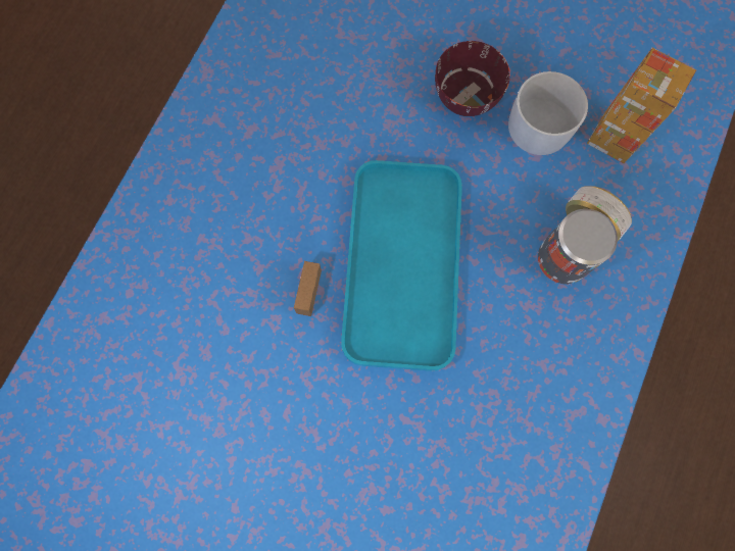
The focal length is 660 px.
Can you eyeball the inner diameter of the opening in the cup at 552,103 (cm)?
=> Around 9 centimeters.
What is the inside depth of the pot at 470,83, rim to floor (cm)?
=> Around 5 centimeters.
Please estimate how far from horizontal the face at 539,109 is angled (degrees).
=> Around 0°.
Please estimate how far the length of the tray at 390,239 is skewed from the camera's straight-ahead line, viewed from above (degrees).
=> Around 2°.
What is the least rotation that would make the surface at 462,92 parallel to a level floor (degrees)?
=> Around 0°.
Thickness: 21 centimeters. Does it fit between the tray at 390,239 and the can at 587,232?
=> No.
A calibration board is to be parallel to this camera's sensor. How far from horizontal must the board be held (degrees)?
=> Around 14°.
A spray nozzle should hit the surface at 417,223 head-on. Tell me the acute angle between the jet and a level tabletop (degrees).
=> Around 90°.
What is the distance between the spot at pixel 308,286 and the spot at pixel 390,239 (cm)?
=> Around 14 centimeters.
